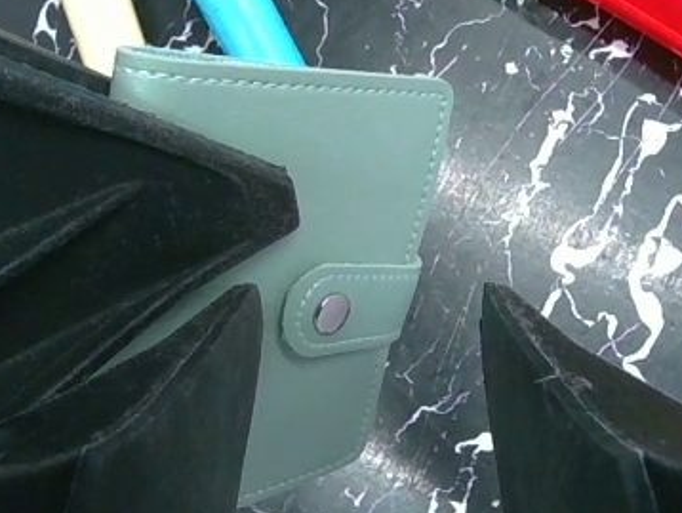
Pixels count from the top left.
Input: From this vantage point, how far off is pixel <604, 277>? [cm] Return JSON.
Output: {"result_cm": 37.1}
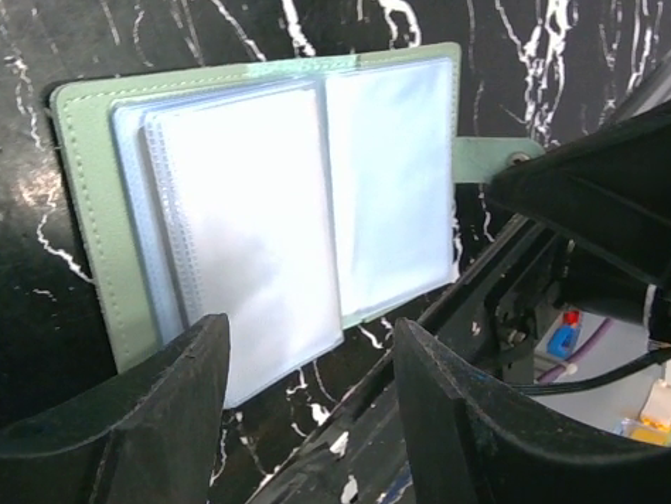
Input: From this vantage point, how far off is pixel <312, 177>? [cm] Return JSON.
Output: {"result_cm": 18.4}
